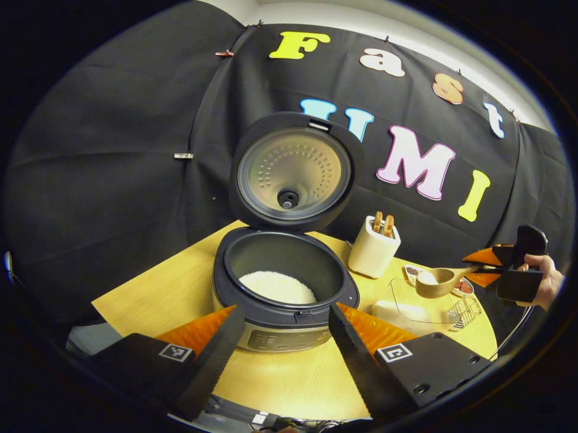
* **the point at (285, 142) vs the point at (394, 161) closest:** point at (285, 142)
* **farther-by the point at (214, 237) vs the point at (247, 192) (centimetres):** 25.0
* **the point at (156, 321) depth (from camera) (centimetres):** 23.8
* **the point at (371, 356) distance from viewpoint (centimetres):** 6.4
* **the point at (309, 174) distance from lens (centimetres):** 34.1
